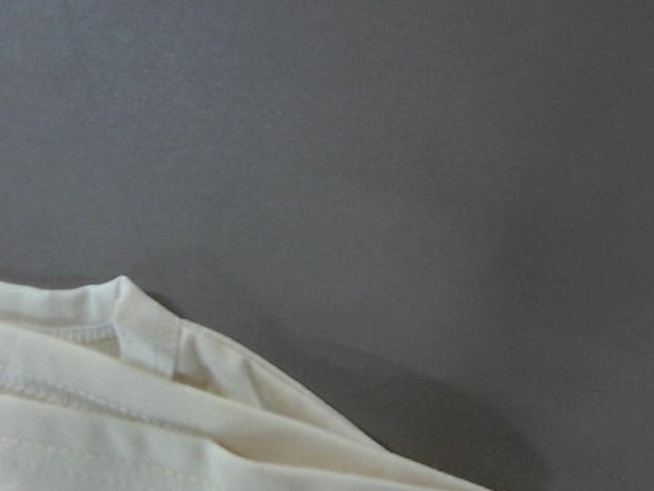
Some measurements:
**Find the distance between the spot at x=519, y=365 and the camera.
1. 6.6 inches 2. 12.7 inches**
1

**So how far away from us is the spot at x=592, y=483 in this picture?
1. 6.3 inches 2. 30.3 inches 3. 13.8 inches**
1

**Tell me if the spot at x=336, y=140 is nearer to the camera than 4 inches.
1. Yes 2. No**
2

